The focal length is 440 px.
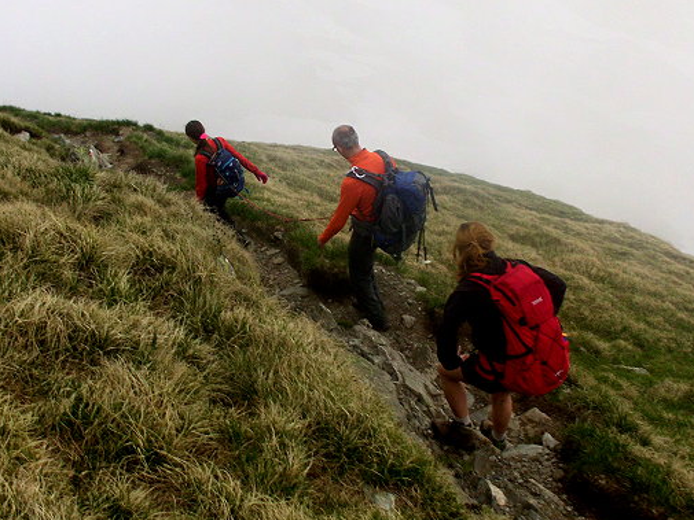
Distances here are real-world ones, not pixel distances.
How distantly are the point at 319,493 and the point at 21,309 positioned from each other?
327 cm

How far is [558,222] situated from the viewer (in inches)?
1362

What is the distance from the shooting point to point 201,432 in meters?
3.79

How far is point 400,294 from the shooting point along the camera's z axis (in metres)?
10.6

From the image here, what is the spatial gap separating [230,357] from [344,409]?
1.35m

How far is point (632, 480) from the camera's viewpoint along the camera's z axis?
20.5ft

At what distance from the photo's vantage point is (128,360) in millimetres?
4143

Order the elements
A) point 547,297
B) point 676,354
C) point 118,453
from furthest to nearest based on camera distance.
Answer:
point 676,354
point 547,297
point 118,453

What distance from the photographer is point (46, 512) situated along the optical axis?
267 cm

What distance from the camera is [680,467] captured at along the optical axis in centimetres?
639

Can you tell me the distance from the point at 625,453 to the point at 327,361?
484cm

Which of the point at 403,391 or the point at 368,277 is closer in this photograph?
the point at 403,391

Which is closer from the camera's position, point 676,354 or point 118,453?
point 118,453

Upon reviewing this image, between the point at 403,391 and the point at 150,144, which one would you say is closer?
the point at 403,391

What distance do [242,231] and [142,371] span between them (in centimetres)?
795

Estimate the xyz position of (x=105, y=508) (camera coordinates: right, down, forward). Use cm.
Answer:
(-164, 168, 297)

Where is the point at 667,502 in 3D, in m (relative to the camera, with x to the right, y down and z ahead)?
(4.00, 3.04, 5.96)

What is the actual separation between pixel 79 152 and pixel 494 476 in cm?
1288

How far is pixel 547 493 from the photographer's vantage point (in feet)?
20.3

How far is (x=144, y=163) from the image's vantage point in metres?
15.1

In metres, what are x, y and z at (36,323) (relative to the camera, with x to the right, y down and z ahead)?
(-2.95, 0.59, 4.04)

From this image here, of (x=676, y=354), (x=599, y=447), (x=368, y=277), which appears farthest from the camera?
(x=676, y=354)

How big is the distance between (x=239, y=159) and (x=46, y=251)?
217 inches
